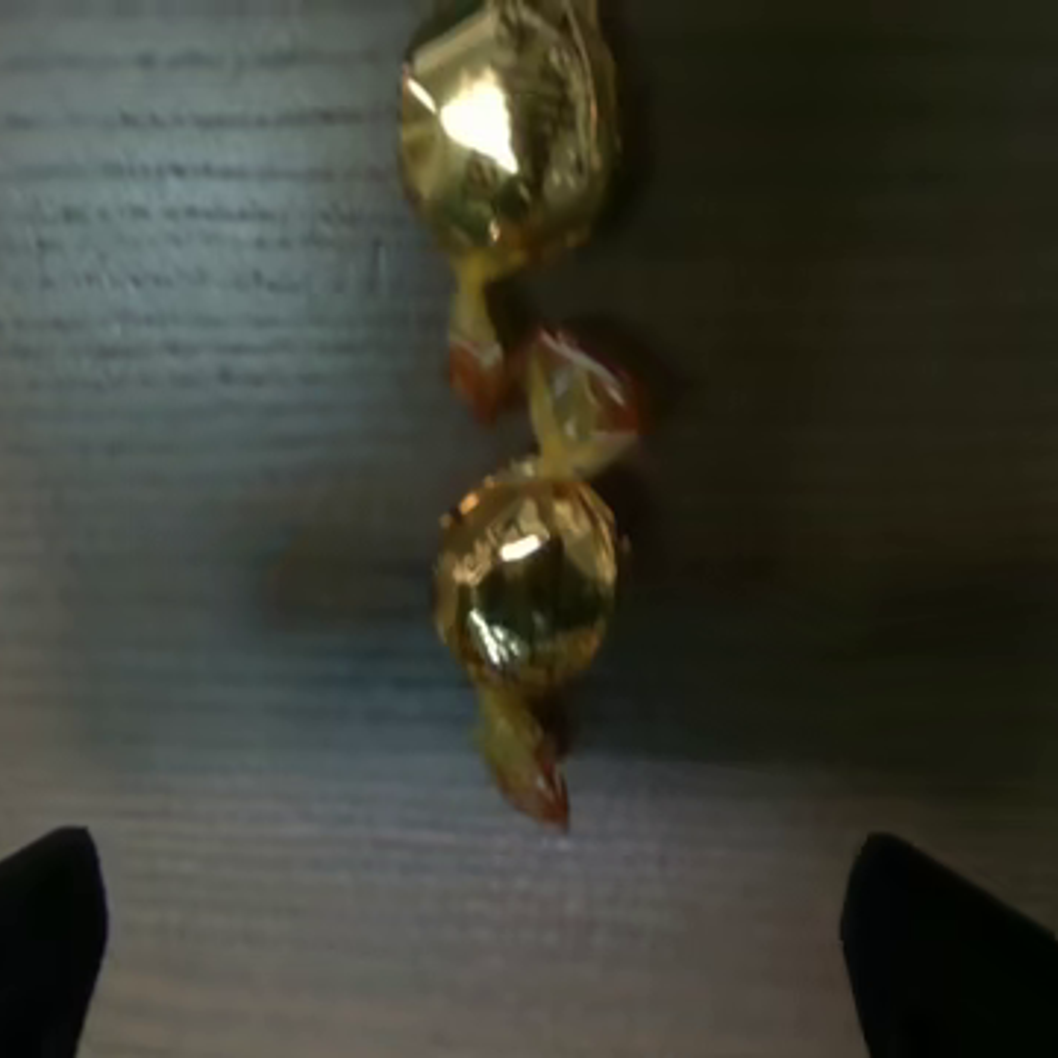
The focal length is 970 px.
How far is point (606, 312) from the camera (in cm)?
10.6
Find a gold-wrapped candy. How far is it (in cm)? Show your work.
Location: (506, 77)
Endpoints: (418, 210), (598, 210)
Span in the image = 598 - 418 = 180 px
True span ≈ 1.7 cm
Depth = focal length · true span / span in the image = 970 · 1.7 / 180 = 9.2 cm
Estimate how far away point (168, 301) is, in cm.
10.7
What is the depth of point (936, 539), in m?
0.11
